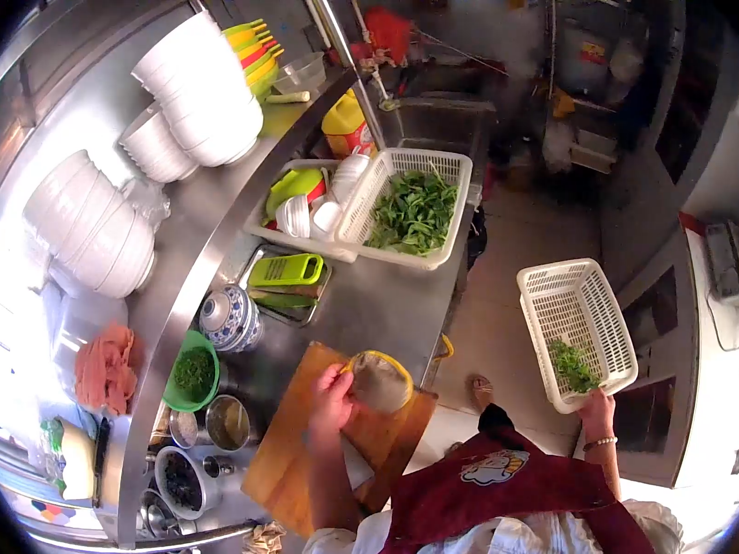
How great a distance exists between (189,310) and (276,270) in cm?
49.9

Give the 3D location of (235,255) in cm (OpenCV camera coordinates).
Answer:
(-43.5, -6.9, 84.7)

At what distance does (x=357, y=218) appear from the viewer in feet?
2.290

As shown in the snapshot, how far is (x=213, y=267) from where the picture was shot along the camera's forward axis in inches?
14.70

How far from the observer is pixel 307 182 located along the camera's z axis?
813 mm

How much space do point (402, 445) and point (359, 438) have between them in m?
0.117

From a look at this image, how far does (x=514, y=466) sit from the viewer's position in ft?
0.843

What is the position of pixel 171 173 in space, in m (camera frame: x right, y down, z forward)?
(-0.424, -0.219, 0.469)

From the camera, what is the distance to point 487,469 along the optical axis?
27.4cm

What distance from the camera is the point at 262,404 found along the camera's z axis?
69.6 cm

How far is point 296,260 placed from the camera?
2.668 ft

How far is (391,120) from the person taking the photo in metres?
1.227

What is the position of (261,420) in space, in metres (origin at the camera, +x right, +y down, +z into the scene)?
(-0.302, 0.400, 0.679)

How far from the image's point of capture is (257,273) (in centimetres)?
86.2
